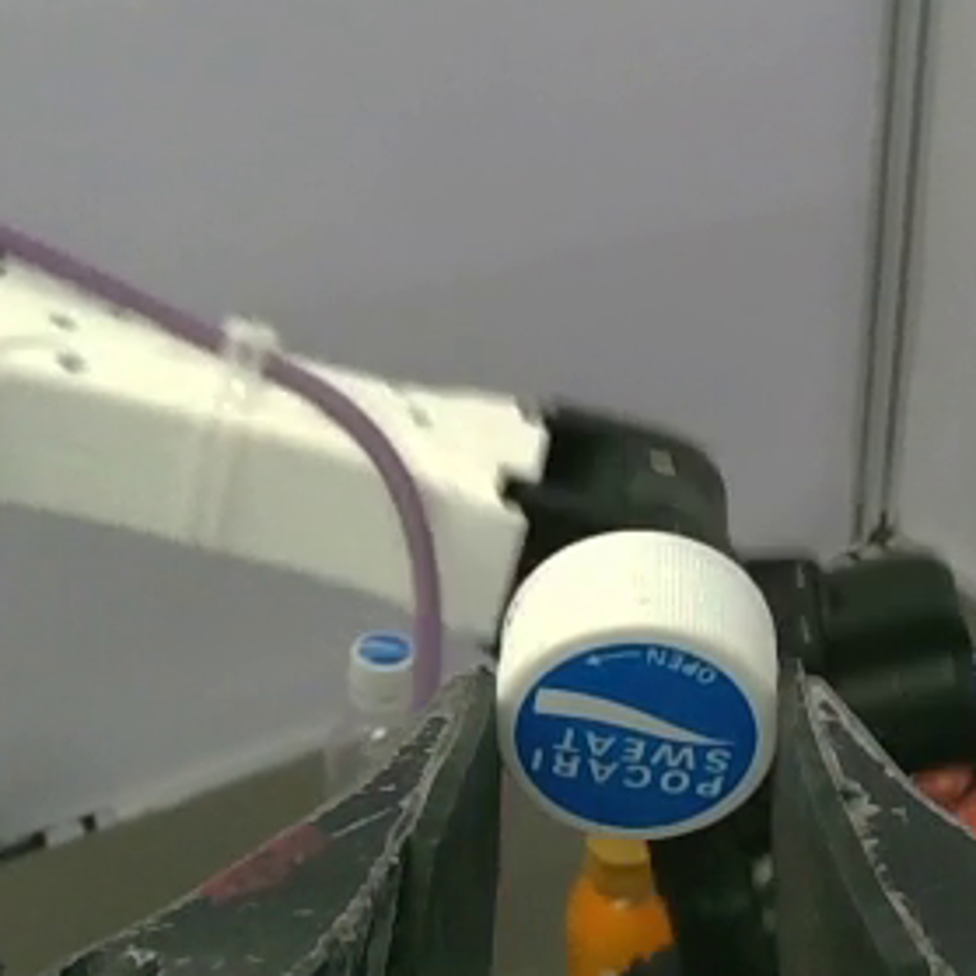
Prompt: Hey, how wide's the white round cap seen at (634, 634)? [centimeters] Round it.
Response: I'd put it at 3cm.

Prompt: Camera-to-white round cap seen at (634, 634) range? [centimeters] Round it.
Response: 13cm, roughly.

